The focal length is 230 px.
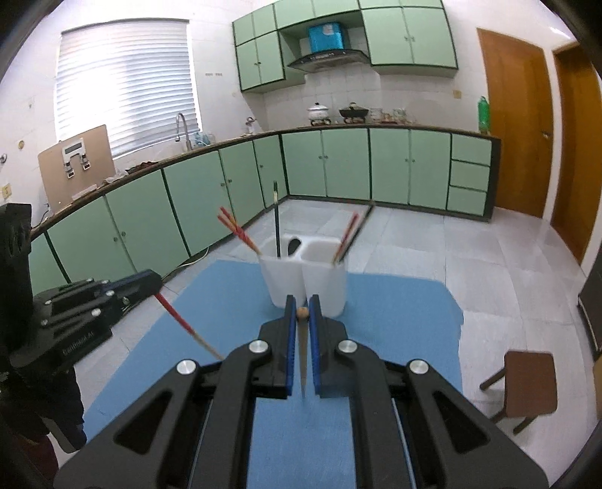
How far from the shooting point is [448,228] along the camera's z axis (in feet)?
5.224

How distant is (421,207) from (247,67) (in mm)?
2414

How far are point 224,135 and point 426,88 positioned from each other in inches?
87.22

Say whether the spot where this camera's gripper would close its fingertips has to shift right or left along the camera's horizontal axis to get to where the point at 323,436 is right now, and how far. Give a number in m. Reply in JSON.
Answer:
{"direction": "right", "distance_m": 0.027}

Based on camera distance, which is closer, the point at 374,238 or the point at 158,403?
the point at 158,403

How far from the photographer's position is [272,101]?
256.9 centimetres

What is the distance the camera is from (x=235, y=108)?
88.65 inches

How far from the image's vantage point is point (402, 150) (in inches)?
67.69

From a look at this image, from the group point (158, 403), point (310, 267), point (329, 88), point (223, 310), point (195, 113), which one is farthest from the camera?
point (329, 88)

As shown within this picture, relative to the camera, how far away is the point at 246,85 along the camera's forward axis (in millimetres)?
2159

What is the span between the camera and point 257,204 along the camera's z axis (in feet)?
6.870

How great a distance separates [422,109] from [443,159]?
0.722 m

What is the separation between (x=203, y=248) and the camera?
1.659 m

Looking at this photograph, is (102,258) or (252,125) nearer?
(102,258)

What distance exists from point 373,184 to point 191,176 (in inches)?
61.27

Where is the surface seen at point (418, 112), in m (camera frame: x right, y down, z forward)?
(1.198, -1.370, 1.862)

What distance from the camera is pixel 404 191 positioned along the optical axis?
1.903 m

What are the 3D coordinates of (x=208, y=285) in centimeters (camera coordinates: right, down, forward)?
(-22.6, 9.5, 52.3)

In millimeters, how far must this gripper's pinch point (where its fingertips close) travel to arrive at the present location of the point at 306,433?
222

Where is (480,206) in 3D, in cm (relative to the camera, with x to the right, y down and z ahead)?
(156.9, -34.5, 155.5)

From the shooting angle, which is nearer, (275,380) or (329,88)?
(275,380)

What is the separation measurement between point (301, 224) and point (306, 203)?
0.491 meters

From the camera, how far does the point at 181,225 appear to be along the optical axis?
1.457 m

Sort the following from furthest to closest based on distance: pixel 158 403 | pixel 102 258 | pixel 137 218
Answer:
pixel 137 218 > pixel 102 258 > pixel 158 403

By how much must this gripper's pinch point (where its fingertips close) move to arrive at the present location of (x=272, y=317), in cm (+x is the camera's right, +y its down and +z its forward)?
(-5.4, 9.7, 28.6)

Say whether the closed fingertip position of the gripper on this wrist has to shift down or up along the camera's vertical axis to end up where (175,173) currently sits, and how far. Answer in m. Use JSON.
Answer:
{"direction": "up", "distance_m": 0.525}

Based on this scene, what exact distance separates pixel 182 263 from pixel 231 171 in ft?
2.668
